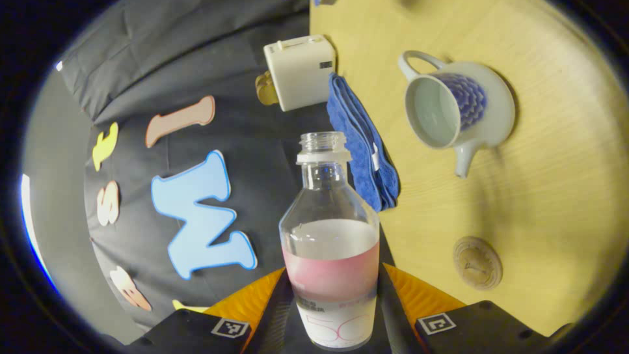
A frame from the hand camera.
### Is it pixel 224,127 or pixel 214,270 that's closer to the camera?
pixel 214,270

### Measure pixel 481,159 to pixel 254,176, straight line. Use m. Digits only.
0.50

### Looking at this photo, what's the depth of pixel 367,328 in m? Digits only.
0.11

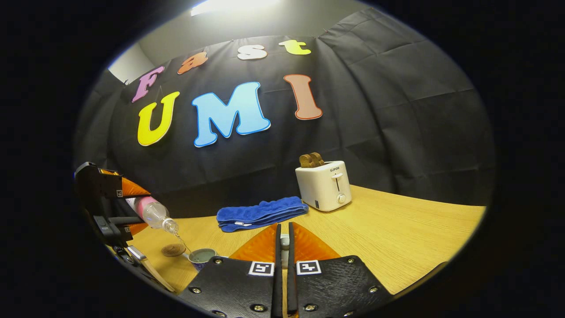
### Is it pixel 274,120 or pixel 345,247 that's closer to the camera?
pixel 345,247

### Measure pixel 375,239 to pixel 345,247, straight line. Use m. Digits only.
0.06

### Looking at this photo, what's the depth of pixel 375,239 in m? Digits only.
0.19

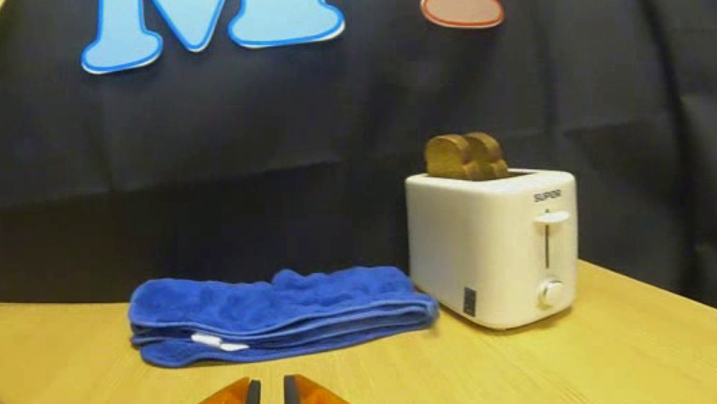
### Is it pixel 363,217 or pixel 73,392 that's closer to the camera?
pixel 73,392

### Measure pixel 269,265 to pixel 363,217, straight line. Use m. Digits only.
0.16

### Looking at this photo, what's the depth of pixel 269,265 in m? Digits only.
0.62

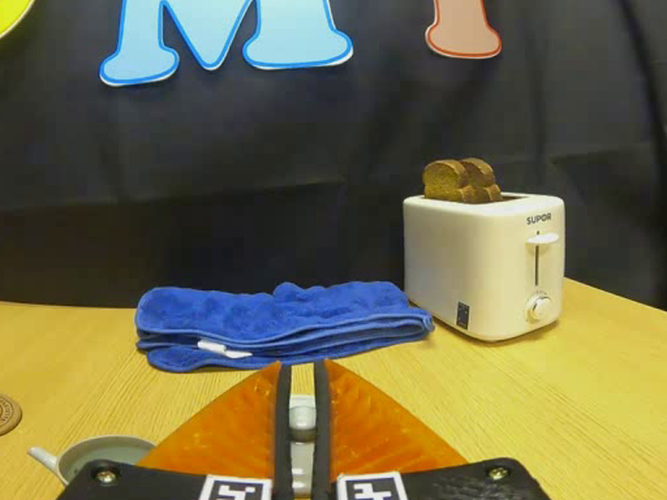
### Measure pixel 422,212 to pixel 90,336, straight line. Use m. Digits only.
0.48

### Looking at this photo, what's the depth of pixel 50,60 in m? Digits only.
0.49

